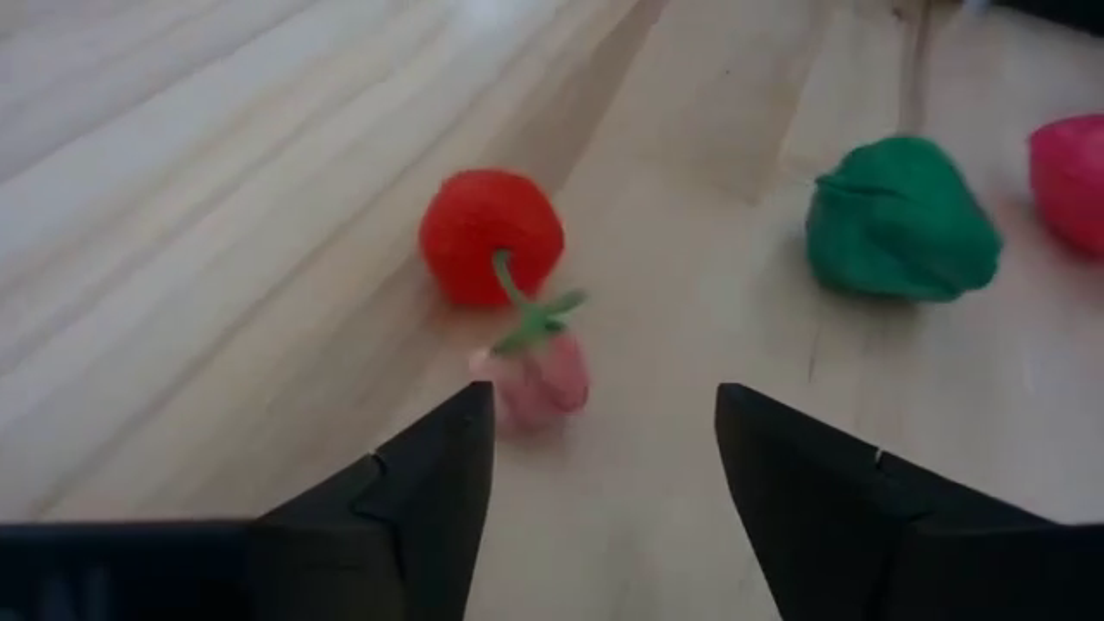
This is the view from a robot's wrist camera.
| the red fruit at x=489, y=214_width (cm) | 3.8 |
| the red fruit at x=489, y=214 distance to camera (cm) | 14.5 |
